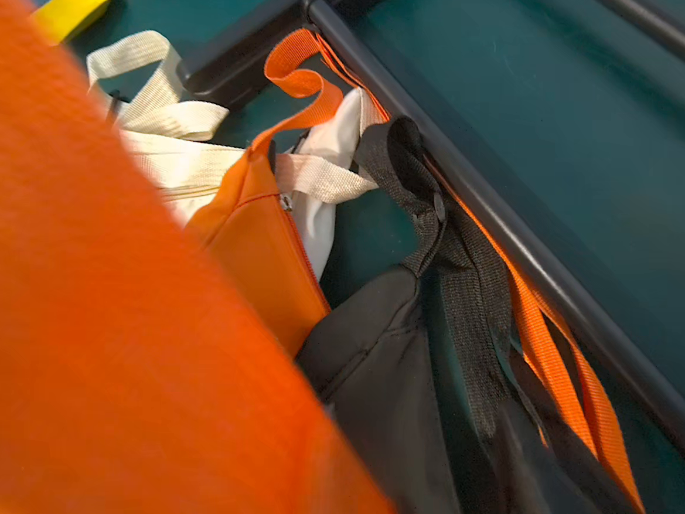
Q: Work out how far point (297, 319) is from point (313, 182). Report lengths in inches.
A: Best guess: 3.0 in.
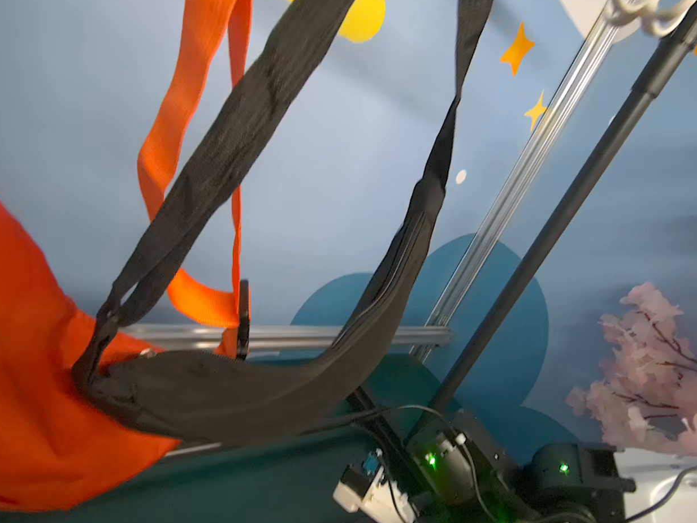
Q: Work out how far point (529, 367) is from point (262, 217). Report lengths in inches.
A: Best guess: 24.5 in.
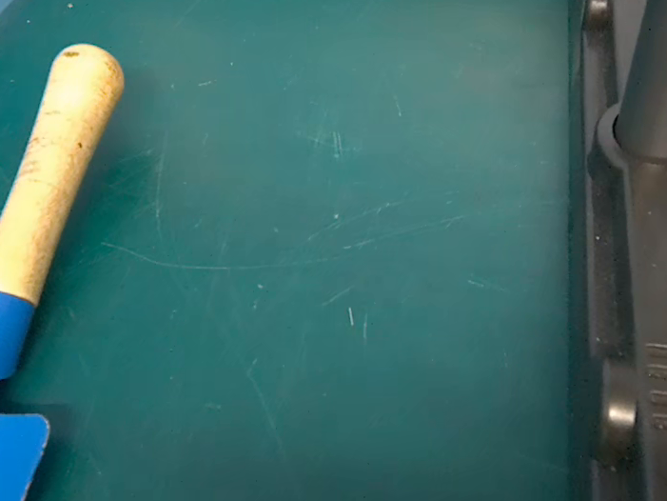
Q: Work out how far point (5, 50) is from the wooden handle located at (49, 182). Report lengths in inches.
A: Best guess: 4.4 in.
